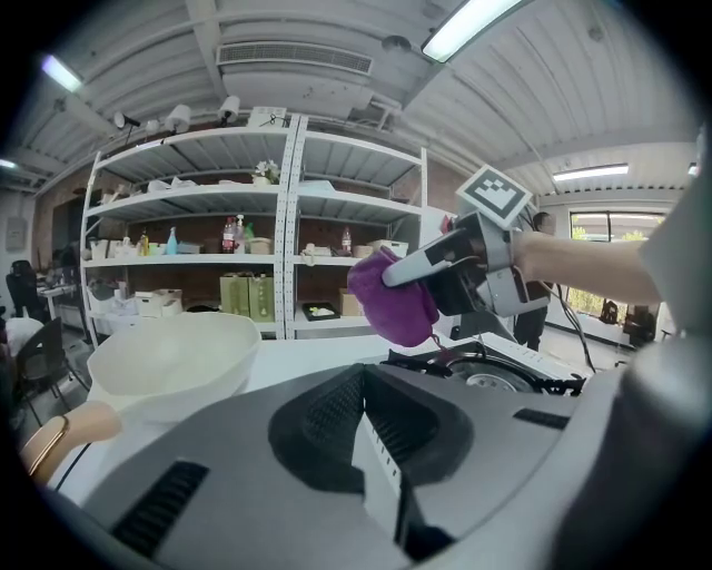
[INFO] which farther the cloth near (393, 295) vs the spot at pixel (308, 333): spot at pixel (308, 333)
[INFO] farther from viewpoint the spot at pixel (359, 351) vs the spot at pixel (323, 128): spot at pixel (323, 128)
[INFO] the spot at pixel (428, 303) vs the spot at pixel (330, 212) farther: spot at pixel (330, 212)
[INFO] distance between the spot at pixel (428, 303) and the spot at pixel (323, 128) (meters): 2.2
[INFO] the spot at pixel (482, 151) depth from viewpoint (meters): 1.9
